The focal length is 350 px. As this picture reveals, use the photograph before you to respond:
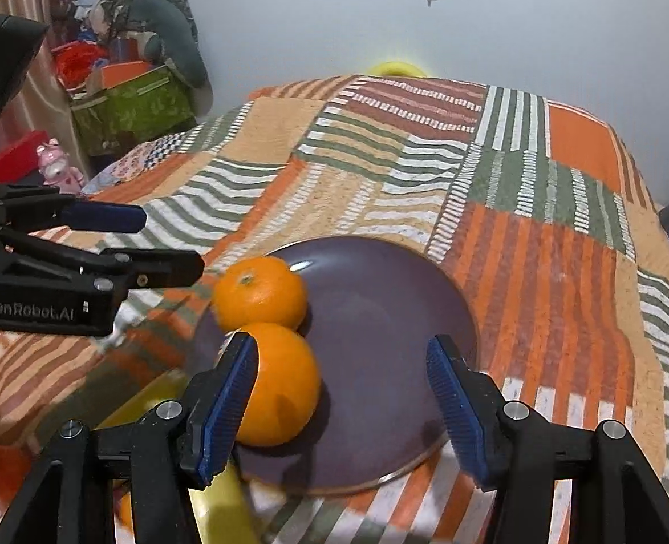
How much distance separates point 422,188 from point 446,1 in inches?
37.83

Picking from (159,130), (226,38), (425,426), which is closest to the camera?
(425,426)

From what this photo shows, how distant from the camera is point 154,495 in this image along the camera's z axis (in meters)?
0.051

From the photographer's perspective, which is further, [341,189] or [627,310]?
[341,189]

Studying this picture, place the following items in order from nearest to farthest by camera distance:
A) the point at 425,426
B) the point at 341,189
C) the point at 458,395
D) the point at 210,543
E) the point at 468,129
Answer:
the point at 458,395
the point at 210,543
the point at 425,426
the point at 341,189
the point at 468,129

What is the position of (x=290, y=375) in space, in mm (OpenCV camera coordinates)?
(-22, 50, 166)

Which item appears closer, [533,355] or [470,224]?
[533,355]

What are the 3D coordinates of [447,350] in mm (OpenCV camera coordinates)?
(35, 25, 105)

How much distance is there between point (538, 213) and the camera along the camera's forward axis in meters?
0.303

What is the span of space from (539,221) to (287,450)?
29.3 cm

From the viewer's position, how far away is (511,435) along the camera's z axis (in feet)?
0.221

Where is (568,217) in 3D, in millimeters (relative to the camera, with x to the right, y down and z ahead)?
(233, -52, 293)

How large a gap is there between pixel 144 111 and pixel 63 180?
64.8 cm

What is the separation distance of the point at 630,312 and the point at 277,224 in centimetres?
35.8

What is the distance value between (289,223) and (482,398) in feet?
0.985

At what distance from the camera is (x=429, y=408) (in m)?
0.183

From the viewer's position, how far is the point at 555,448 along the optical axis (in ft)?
0.206

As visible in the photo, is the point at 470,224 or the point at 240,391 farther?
the point at 470,224

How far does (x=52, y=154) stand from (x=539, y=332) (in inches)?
42.41

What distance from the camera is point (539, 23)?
0.766 metres

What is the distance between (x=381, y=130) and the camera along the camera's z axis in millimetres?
422

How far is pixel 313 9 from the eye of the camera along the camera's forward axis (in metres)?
1.023

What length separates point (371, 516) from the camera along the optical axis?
5.85 inches
